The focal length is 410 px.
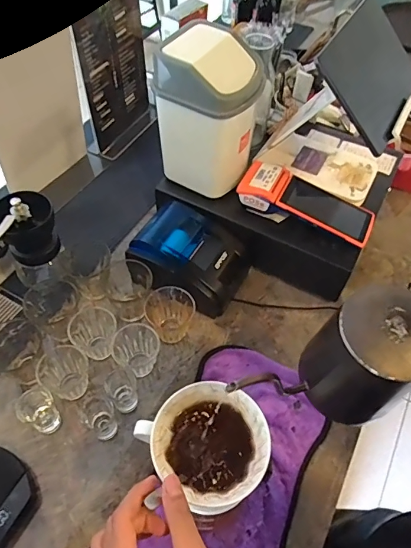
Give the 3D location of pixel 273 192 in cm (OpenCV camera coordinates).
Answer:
(10.7, -12.9, 65.3)

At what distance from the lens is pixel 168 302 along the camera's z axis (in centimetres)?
66.2

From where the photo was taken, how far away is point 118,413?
590 mm

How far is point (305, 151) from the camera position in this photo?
30.25 inches

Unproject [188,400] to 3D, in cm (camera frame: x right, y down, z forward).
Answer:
(-1.8, 13.1, 43.0)

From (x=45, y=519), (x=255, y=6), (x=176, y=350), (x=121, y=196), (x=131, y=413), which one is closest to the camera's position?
(x=45, y=519)

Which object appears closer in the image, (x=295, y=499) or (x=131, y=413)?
(x=295, y=499)

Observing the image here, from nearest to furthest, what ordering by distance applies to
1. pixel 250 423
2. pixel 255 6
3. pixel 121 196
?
pixel 250 423
pixel 121 196
pixel 255 6

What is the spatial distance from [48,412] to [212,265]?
12.56 inches

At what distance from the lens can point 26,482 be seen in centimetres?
52.0

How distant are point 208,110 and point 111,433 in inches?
18.51

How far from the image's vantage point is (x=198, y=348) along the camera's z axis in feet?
2.174

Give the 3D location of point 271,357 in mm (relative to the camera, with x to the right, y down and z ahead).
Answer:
(104, 131, 648)

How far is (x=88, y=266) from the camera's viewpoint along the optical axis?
28.48 inches

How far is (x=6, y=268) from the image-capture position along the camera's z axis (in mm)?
725

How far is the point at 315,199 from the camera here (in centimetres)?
85.0

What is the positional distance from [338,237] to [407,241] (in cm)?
22.3

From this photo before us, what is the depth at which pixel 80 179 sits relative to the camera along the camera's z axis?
3.065ft

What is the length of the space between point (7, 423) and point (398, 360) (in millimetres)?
516

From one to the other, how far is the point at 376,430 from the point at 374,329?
4.567ft

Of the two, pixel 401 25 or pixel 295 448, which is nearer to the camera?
pixel 295 448

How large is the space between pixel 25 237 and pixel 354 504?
139.2 cm

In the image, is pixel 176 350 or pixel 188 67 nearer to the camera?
pixel 188 67
